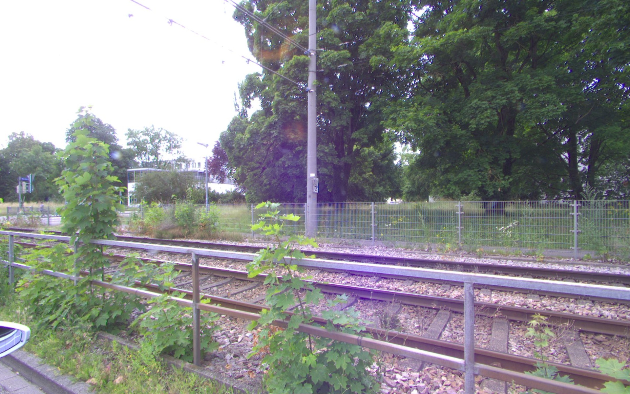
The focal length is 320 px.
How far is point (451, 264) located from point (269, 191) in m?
13.9

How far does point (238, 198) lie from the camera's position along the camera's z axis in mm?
32992

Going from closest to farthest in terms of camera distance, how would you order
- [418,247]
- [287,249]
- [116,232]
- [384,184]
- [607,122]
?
1. [116,232]
2. [418,247]
3. [287,249]
4. [607,122]
5. [384,184]

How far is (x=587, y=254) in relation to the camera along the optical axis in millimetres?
7654

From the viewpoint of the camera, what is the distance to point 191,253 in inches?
372

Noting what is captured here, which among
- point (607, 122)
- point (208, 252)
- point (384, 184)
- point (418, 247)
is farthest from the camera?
point (384, 184)

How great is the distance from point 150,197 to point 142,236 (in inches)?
528

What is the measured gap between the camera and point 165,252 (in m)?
10.1

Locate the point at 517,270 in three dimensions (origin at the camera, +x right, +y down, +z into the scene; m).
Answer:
(4.10, 1.32, 6.51)

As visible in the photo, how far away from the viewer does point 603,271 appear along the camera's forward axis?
6783 millimetres

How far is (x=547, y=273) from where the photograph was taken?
6282mm

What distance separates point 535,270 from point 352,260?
3.91 metres

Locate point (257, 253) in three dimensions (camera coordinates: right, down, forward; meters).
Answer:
(-1.77, 1.48, 9.85)

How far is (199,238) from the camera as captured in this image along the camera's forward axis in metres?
13.4

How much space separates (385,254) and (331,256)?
1631 millimetres

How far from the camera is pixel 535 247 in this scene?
823cm

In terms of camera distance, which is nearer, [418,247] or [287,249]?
[418,247]

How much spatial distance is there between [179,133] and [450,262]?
78848 millimetres

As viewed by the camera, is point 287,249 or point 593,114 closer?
point 287,249

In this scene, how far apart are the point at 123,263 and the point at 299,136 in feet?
29.7

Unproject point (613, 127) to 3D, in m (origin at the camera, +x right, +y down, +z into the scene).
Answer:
(10.02, -2.43, 10.82)

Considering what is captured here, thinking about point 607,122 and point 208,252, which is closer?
point 208,252

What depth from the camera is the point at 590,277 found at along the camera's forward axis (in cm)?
595
